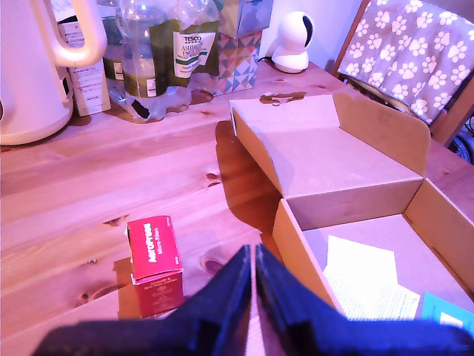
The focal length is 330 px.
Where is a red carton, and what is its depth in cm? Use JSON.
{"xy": [157, 276], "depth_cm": 28.6}
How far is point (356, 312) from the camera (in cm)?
34.9
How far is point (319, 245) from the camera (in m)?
0.409
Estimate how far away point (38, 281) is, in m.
0.341
